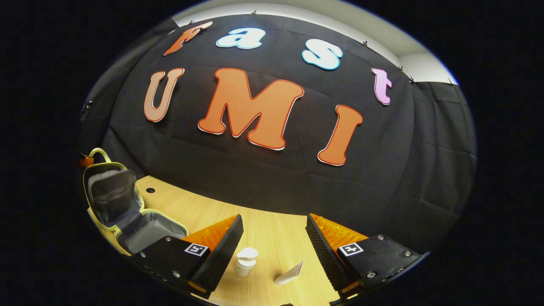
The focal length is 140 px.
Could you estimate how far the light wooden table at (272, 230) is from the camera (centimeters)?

Around 51.9 cm.

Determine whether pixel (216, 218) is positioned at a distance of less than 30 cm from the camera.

No.

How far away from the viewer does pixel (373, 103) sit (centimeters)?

Around 48.9 cm.

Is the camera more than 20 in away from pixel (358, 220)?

Yes.

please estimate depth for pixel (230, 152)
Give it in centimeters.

Around 51.6 cm.

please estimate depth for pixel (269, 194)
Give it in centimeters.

Around 60.9 cm.

